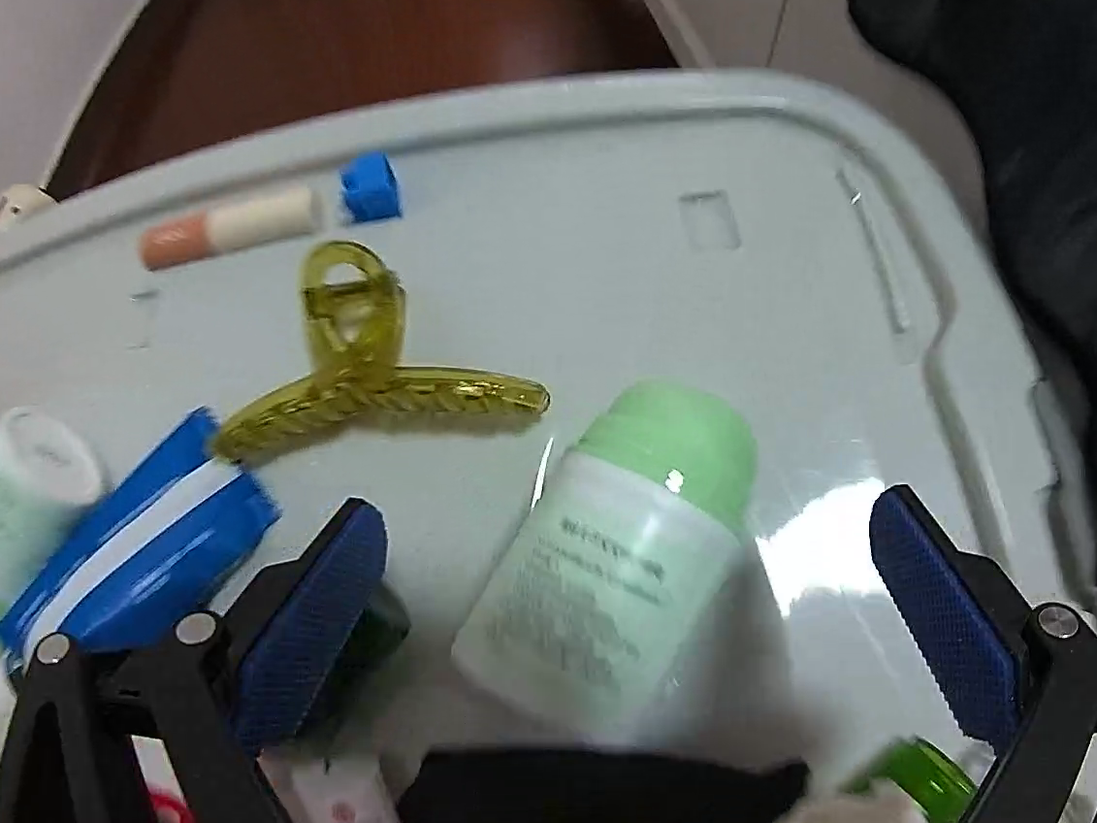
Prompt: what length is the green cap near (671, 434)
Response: 37 millimetres

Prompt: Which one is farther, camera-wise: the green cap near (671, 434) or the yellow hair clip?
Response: The yellow hair clip

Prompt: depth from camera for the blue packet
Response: 133 millimetres

